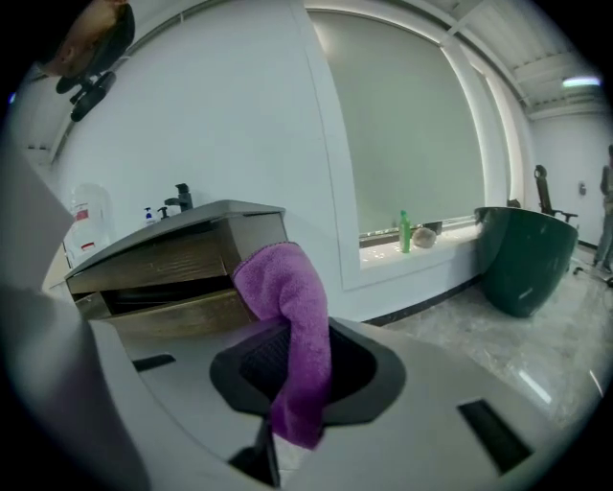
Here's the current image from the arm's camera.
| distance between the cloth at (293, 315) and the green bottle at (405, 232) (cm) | 84.7 |
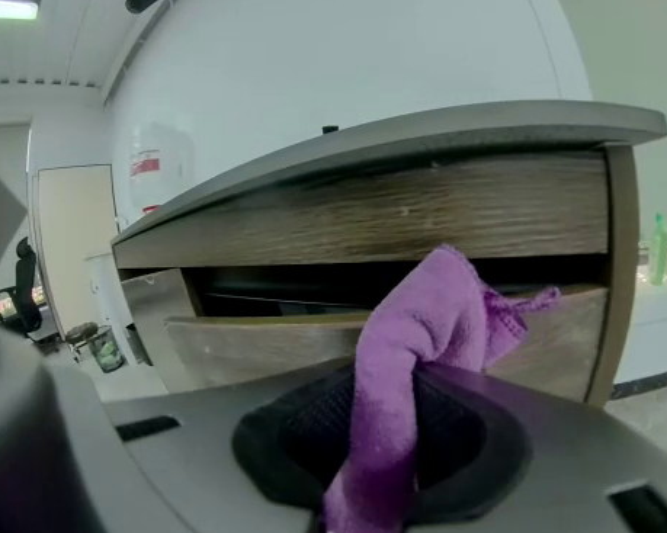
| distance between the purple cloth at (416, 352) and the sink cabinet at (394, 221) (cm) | 6.5 |
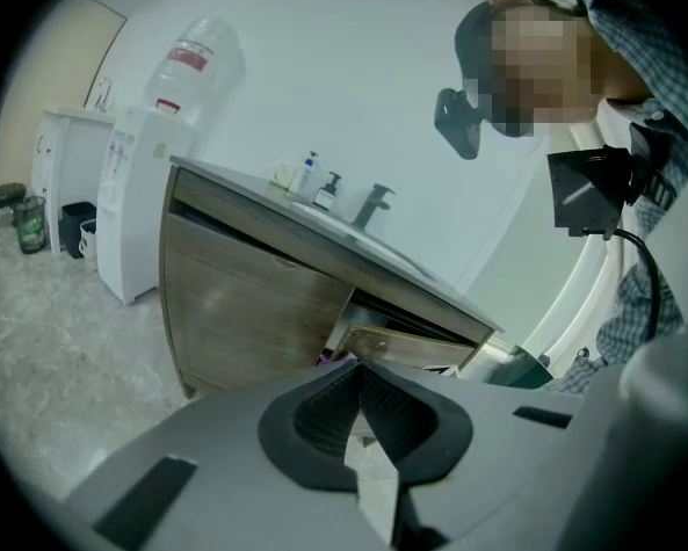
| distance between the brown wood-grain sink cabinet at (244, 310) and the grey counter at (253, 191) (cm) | 21.4 |
